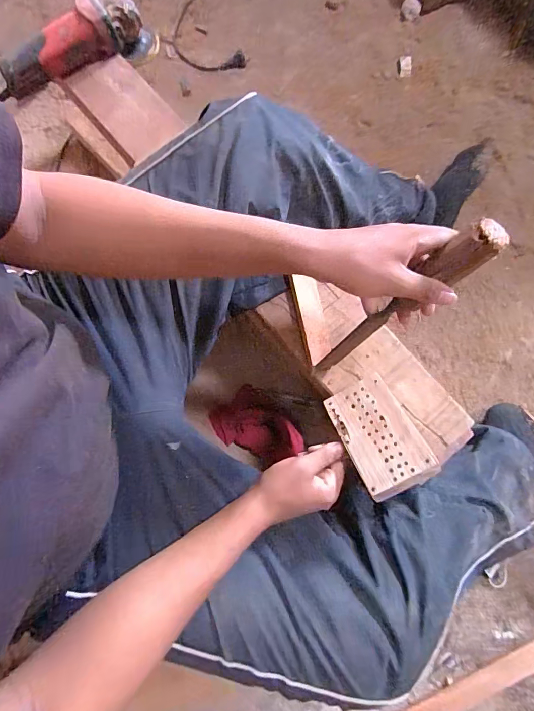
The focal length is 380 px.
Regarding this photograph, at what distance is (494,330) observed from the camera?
76.4 cm

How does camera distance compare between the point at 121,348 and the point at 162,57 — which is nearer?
the point at 121,348

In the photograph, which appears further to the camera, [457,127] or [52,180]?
[457,127]

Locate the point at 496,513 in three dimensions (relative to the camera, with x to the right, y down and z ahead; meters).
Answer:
(0.338, 0.234, 0.569)

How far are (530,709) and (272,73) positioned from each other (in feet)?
4.339

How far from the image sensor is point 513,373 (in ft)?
2.432

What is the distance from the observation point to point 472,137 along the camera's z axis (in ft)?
2.729

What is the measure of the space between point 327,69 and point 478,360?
28.79 inches

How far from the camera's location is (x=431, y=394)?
49.4 cm

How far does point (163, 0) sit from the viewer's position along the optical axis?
990 mm

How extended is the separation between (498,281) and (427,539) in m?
0.553

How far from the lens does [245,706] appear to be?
1.988 ft

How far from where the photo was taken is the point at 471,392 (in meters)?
0.737

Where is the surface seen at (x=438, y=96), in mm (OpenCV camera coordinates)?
(380, -576, 854)

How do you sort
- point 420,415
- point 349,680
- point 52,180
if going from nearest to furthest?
point 52,180, point 349,680, point 420,415

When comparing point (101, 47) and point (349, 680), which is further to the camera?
point (101, 47)

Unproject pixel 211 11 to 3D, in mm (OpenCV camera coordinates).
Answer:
(-136, -831, 920)

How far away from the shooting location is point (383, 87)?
0.875 meters

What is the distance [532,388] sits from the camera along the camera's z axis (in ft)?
2.422

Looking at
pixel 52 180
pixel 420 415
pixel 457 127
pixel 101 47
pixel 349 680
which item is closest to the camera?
pixel 52 180

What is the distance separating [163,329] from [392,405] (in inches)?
11.02

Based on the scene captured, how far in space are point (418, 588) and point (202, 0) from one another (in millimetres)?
1278

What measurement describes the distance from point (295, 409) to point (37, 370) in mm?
499
